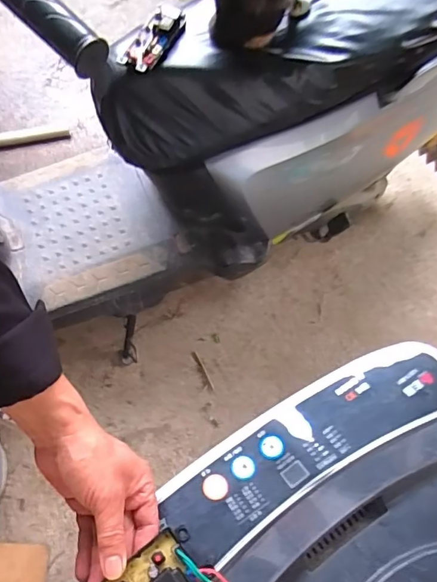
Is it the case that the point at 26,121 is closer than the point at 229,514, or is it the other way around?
the point at 229,514

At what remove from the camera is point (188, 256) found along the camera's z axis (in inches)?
42.40

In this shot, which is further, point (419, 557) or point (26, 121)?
point (26, 121)

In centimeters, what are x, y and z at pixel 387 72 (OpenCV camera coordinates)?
(28.4, -37.0, 83.3)

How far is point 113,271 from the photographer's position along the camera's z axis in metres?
1.054

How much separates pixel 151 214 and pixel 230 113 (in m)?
0.358

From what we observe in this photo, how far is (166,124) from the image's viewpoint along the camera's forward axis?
0.807 meters

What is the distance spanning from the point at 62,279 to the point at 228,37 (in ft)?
1.942

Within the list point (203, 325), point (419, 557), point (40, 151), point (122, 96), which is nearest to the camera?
point (419, 557)

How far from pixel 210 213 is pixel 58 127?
0.931m

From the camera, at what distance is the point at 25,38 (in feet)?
5.773

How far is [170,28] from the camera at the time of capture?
30.01 inches

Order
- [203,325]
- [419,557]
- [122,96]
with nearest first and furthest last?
[419,557] → [122,96] → [203,325]

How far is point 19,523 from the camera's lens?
3.367ft

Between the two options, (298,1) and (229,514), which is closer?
(229,514)

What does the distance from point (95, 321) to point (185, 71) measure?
0.729 m

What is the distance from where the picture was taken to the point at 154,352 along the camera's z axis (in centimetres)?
128.0

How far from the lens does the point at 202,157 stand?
0.866 m

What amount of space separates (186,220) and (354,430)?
0.686 m

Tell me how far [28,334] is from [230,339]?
965 millimetres

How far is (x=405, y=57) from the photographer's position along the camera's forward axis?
0.825 meters

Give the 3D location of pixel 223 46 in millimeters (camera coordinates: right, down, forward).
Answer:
(6, -406, 800)

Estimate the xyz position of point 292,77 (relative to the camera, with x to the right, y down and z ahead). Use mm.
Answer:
(120, -351, 799)
